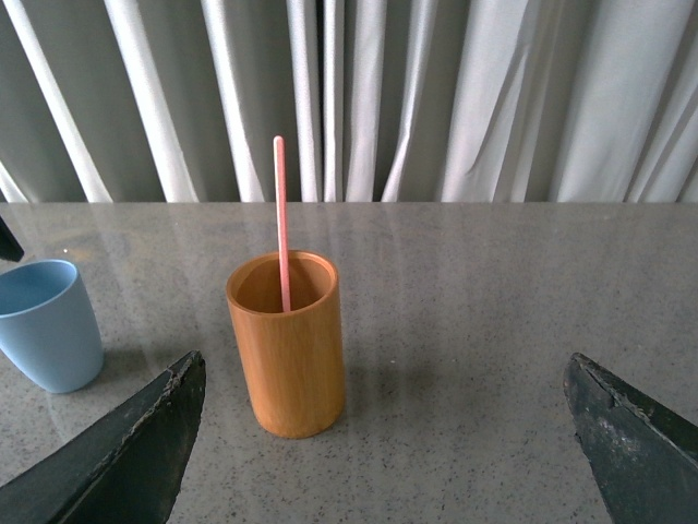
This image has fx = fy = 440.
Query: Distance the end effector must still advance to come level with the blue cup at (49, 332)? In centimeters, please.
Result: It's 19.6 cm.
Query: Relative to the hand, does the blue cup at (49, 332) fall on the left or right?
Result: It's left for the blue cup at (49, 332).
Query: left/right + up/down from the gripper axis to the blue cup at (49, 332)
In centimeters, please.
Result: The gripper should go 24.9 cm left and 14.9 cm down.
